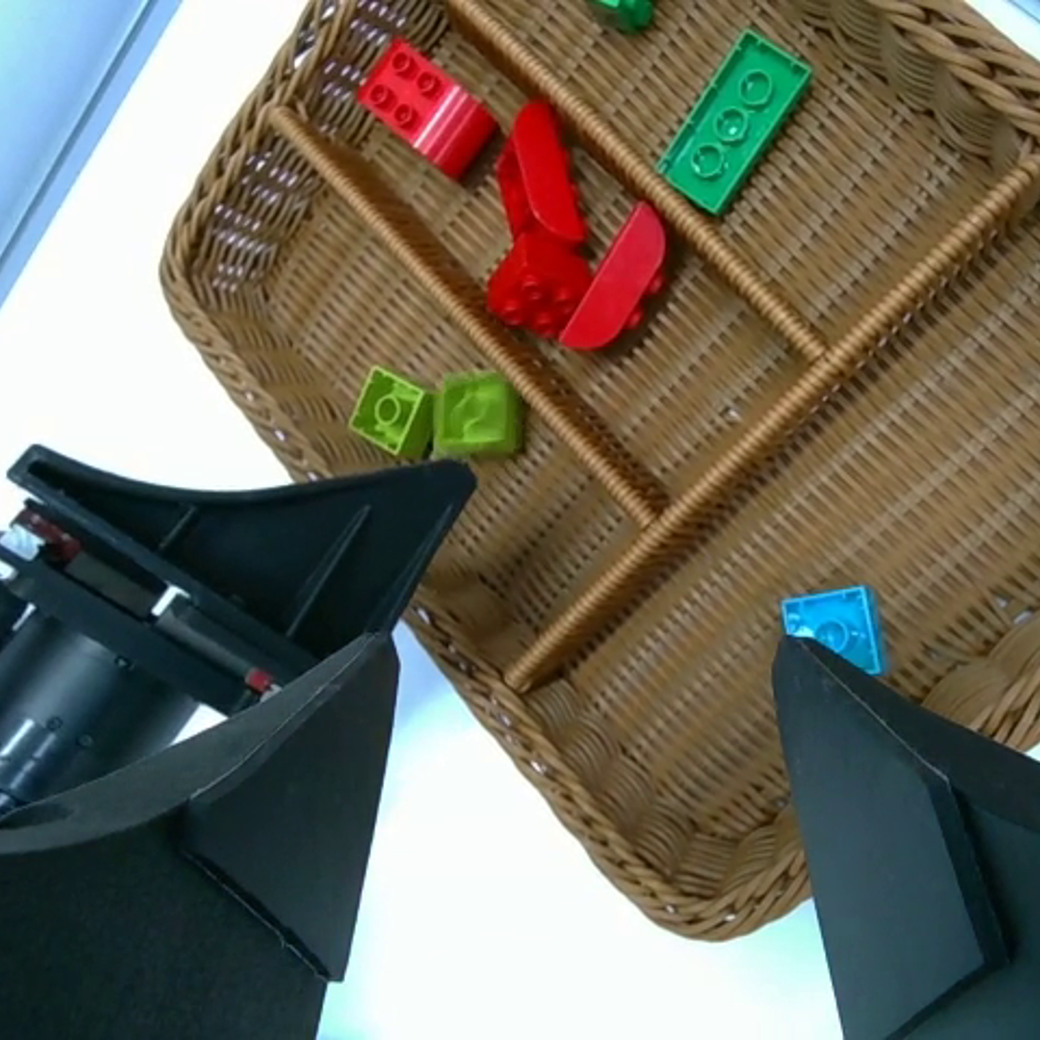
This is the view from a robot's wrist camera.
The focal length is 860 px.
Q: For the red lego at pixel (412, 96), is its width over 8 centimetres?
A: No
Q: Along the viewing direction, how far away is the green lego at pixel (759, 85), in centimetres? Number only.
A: 33.5
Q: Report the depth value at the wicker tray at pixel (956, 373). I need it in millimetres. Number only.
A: 318
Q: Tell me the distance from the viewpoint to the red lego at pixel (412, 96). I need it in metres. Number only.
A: 0.361
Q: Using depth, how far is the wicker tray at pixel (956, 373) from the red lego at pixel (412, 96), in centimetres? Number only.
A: 25.2
